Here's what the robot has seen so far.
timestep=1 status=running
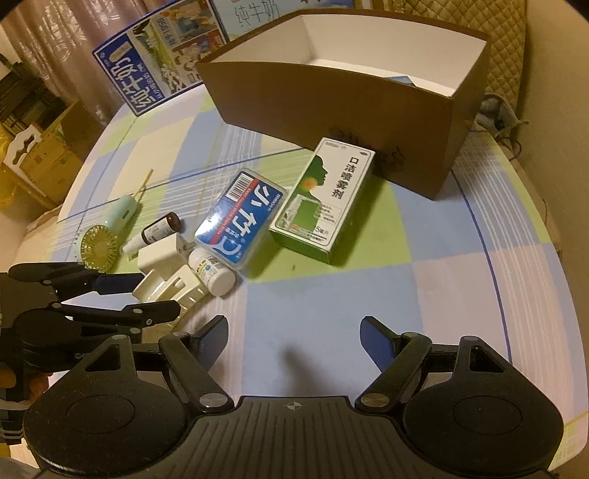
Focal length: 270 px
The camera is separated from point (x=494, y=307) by 18.2cm.
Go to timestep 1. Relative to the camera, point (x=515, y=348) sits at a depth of 16.0cm.
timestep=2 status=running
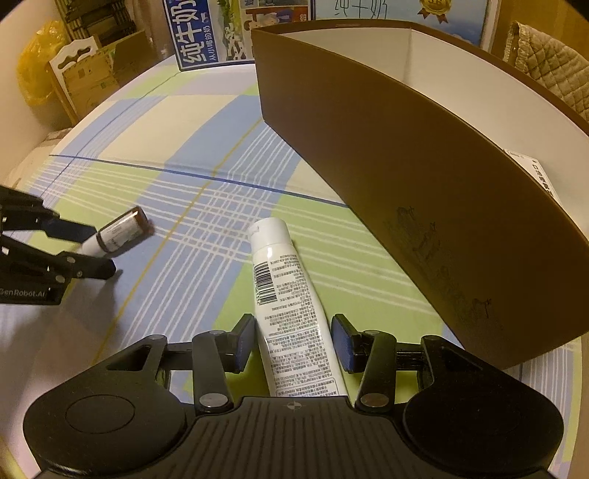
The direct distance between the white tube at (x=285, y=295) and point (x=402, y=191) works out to 9.0cm.
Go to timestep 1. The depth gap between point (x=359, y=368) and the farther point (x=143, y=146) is 25.6cm.
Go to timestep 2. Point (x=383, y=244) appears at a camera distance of 19.8cm.
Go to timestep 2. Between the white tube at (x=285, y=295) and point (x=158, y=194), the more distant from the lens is point (x=158, y=194).
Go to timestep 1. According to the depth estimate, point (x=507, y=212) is 21.5cm from the camera.
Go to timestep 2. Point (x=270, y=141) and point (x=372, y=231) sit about 15.2cm from each other.
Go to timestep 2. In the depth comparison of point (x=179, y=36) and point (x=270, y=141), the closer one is point (x=270, y=141).
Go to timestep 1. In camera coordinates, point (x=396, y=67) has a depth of 35.7cm.
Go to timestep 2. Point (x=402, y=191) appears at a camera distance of 15.1cm.
